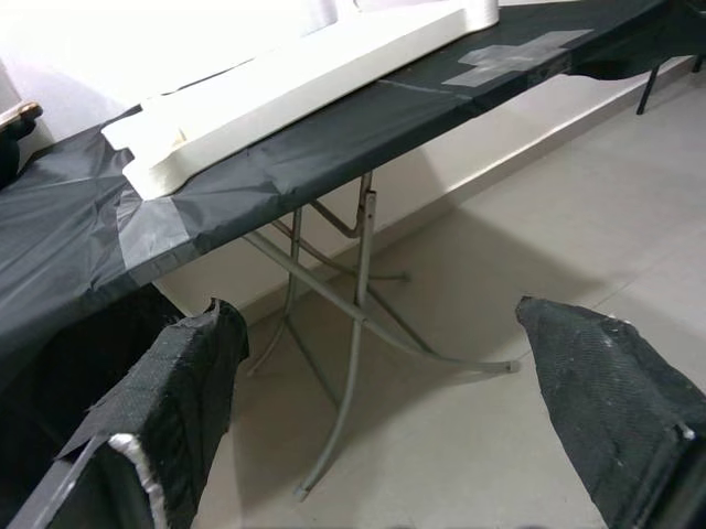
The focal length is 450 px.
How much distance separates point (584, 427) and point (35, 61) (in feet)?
4.098

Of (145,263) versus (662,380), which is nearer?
(662,380)

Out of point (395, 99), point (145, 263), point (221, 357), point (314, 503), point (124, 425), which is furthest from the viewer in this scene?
point (314, 503)

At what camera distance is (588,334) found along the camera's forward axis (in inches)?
3.18

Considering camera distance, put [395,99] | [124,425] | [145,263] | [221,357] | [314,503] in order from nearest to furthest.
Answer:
1. [124,425]
2. [221,357]
3. [145,263]
4. [395,99]
5. [314,503]

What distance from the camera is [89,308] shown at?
0.383m

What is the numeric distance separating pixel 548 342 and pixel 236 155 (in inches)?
20.06

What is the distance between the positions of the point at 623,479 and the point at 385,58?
0.633 metres

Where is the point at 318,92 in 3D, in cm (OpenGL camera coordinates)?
(-4.5, 22.5, -58.3)

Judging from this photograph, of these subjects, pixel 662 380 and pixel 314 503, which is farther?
pixel 314 503

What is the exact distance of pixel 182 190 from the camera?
0.502 meters

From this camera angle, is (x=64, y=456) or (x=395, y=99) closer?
(x=64, y=456)

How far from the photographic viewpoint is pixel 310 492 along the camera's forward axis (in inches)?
39.97

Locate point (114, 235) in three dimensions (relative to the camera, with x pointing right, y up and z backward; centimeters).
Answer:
(-23.7, 3.1, -44.9)

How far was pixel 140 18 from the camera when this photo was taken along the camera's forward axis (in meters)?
1.026

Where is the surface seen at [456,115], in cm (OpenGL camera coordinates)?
(10.3, 15.1, -45.0)

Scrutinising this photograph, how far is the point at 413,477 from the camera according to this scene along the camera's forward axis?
3.148 ft

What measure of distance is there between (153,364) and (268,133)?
53.2cm

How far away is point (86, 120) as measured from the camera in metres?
1.071

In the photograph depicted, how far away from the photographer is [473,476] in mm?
917

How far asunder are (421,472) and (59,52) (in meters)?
1.204

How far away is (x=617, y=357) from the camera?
2.88 inches

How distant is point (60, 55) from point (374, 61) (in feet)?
2.611
